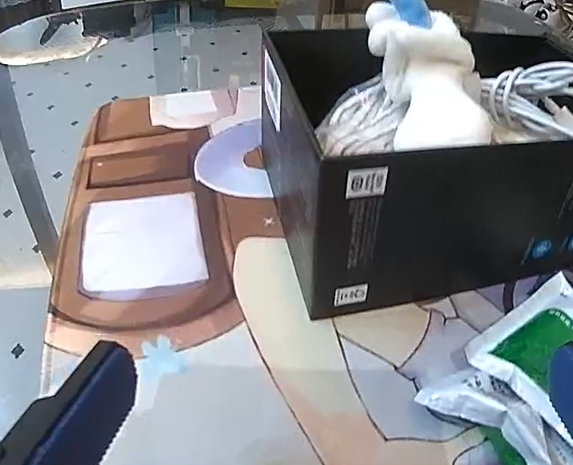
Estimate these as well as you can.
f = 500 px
Q1. Measure how far point (570, 155) and point (421, 276) are from each other. (Unit: centimetres)
A1. The 3D distance between point (570, 155) and point (421, 276) comes to 7.4cm.

Q2. Say how far point (418, 393) is from point (473, 266). (Unit: centimetres)
A2. The distance of point (418, 393) from point (473, 266) is about 6.1cm.

Q3. Report the depth value at point (26, 441). (Unit: centimetres)
A3. The estimated depth of point (26, 441) from the camera is 7.1cm.

